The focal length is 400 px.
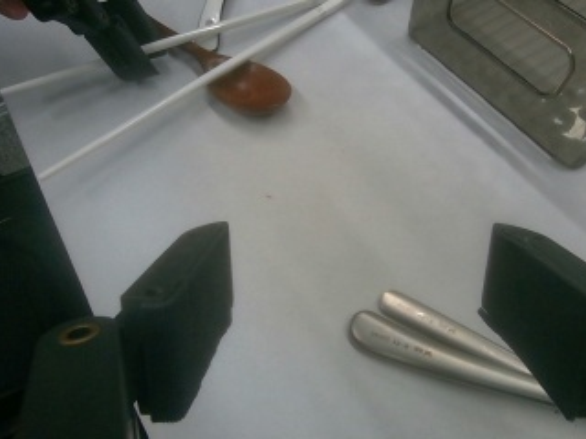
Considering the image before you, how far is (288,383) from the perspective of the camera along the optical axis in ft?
0.605

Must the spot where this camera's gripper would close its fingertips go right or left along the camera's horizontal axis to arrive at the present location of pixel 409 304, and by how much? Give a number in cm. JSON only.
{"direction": "right", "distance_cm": 4.1}

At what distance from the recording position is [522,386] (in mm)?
166

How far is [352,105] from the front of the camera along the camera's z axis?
256 mm

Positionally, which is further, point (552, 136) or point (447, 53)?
point (447, 53)

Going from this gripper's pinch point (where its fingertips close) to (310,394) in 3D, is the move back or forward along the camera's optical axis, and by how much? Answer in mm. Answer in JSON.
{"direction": "forward", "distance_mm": 70}

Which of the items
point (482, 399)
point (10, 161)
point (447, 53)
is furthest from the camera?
point (10, 161)

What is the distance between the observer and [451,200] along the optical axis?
0.220 meters

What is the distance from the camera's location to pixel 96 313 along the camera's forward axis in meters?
0.208

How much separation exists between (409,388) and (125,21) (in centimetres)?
26.5

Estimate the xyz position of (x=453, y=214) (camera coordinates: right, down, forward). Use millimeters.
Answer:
(89, -3, 215)

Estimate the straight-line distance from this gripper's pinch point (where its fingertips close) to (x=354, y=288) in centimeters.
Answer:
9.6

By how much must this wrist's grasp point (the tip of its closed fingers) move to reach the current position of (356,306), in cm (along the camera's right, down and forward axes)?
(1.5, 3.7, 8.6)

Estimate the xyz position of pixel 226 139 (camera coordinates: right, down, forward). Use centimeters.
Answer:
(-4.1, -4.9, 25.1)

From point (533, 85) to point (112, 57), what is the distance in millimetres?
248

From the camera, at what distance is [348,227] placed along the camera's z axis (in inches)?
8.56

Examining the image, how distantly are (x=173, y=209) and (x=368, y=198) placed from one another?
0.111 meters

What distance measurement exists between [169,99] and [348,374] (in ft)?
0.656

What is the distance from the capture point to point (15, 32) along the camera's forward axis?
309mm

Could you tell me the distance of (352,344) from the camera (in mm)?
189

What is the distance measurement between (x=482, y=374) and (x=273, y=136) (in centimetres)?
17.3

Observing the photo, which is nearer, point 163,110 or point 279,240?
point 279,240

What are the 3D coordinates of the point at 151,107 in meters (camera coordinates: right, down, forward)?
(-0.092, -0.074, 0.268)

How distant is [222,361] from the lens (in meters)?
0.191

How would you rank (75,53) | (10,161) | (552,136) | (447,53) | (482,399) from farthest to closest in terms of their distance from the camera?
(10,161), (75,53), (447,53), (552,136), (482,399)

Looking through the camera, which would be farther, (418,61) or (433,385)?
(418,61)

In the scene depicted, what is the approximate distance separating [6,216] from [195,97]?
0.245m
